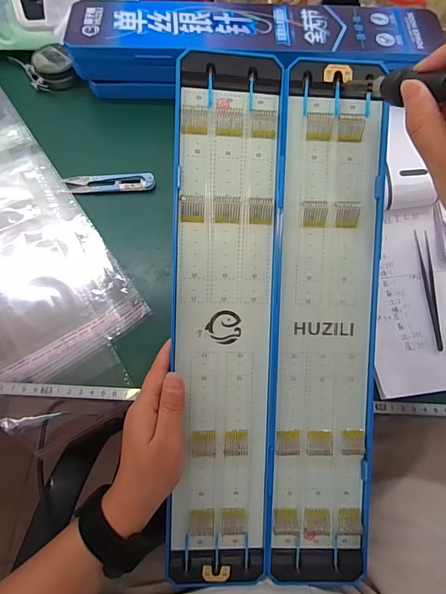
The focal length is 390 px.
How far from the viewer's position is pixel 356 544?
0.35m

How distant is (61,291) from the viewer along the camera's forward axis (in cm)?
38.8

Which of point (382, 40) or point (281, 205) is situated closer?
point (281, 205)

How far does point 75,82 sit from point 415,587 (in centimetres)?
68.2

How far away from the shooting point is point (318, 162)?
1.051ft

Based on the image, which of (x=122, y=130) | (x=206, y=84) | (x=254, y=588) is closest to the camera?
(x=206, y=84)

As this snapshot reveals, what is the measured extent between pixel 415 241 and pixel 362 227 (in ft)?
0.40

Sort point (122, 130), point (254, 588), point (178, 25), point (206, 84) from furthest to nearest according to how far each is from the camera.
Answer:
point (122, 130) → point (178, 25) → point (254, 588) → point (206, 84)

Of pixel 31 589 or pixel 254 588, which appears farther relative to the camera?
pixel 254 588

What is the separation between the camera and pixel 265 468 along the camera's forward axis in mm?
347

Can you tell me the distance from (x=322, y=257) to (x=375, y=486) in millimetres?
260

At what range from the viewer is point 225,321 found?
332mm

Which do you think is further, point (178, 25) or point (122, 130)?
point (122, 130)

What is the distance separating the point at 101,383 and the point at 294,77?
1.021 ft

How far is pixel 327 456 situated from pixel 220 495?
0.10 meters

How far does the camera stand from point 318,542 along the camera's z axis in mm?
355

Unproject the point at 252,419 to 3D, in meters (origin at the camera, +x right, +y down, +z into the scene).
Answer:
(0.026, 0.106, 0.344)

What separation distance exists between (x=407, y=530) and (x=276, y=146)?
1.307ft

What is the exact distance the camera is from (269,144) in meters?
0.32

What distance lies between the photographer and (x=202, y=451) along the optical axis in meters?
0.34

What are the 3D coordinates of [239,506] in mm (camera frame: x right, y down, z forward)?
(16, 184, 351)

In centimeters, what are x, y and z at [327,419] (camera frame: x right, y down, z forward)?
(9.3, 10.8, 34.6)

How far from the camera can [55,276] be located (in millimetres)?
394
